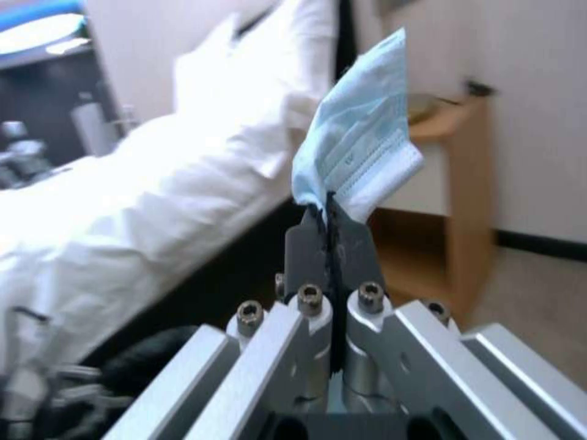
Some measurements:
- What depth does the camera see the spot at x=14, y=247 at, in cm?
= 53.7
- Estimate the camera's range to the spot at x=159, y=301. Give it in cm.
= 73.7
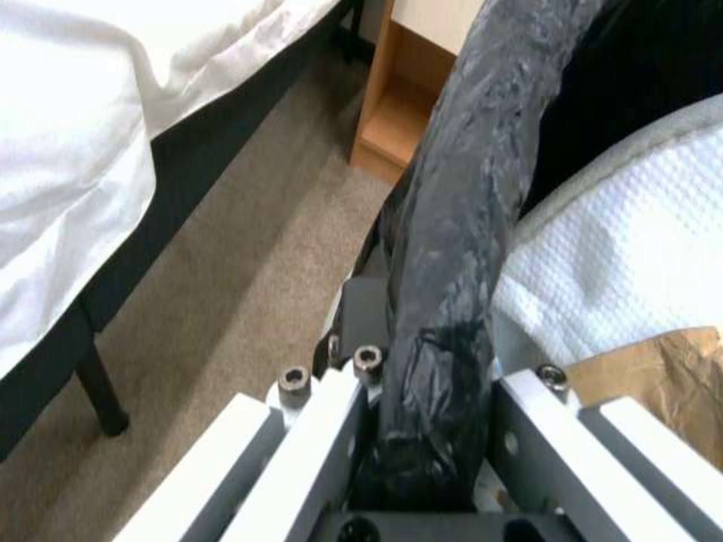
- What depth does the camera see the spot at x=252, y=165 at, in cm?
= 79.7
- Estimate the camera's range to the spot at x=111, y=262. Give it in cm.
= 33.5
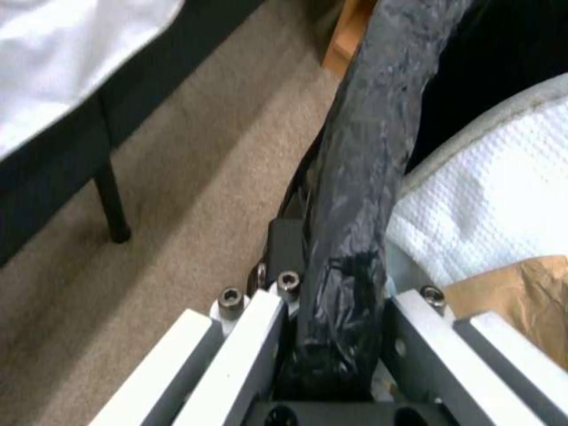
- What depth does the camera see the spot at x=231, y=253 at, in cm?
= 52.0
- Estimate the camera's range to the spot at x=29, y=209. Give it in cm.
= 24.7
